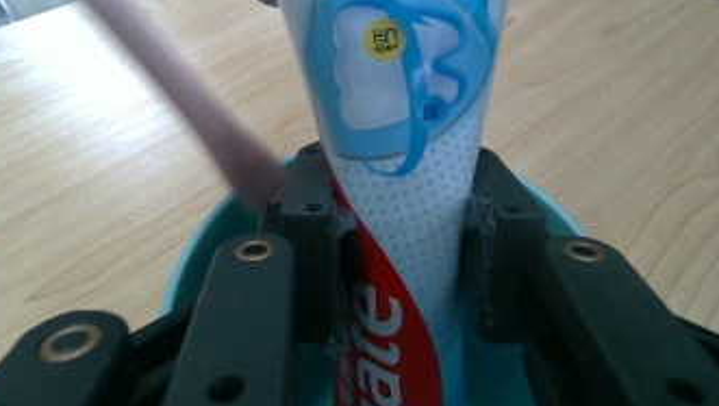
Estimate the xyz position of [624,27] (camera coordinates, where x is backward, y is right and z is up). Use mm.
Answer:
(-327, 188, 125)

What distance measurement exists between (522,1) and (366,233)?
323 millimetres

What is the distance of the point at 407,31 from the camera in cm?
7.4

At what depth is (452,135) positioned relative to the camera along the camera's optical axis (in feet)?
0.27

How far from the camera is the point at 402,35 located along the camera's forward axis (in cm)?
7.5

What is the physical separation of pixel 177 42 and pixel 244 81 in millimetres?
60

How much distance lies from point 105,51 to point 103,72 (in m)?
0.02

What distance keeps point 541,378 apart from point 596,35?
12.41 inches

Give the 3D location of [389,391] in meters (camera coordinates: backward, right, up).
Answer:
(-0.093, 0.006, -0.037)

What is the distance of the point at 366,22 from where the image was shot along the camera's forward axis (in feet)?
0.24

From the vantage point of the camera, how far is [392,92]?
0.256 ft

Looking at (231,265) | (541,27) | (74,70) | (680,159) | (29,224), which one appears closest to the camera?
(231,265)

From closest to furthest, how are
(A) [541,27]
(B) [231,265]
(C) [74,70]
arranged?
(B) [231,265]
(C) [74,70]
(A) [541,27]

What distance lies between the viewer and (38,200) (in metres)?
0.22

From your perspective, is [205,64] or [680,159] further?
[205,64]

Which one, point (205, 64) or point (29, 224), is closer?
point (29, 224)

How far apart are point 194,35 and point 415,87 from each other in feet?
0.87

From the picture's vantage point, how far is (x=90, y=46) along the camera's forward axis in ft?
0.95

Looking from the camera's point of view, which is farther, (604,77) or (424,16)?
(604,77)

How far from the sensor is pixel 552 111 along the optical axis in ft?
0.88

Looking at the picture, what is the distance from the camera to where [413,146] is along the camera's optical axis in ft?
0.27

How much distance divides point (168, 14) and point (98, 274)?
19.7cm

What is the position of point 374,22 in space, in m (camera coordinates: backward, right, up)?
(-0.074, 0.002, 0.029)
